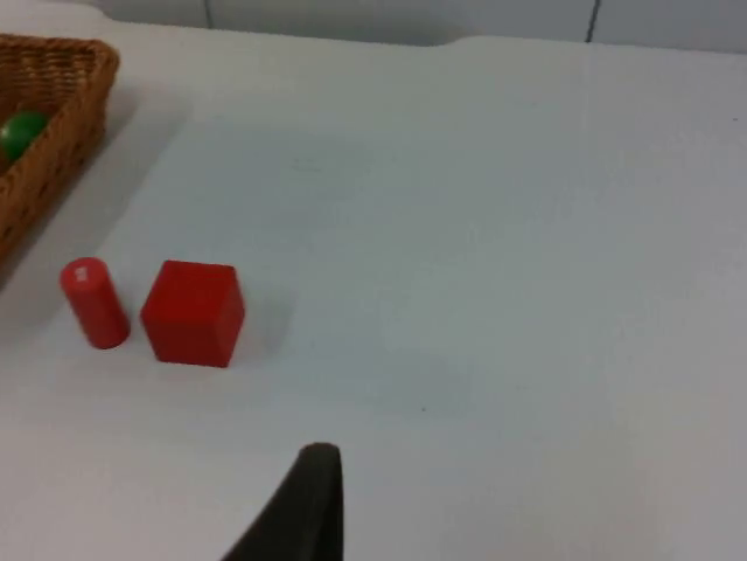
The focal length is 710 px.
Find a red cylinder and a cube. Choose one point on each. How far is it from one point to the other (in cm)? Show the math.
Red cylinder: at (86, 283), depth ≈ 43.9 cm
Cube: at (193, 310), depth ≈ 43.7 cm
Difference across the image ≈ 6.7 cm
Depth difference = 43.9 - 43.7 = 0.2 cm
Distance = sqrt(difference across the image^2 + depth difference^2) = sqrt(6.7^2 + 0.2^2) = 6.7 cm
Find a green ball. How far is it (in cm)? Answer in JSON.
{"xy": [19, 131], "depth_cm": 55.4}
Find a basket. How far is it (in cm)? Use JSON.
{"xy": [61, 78], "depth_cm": 62.6}
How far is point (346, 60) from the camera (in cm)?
70.6
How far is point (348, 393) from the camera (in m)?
0.454
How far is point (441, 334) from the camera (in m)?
0.483
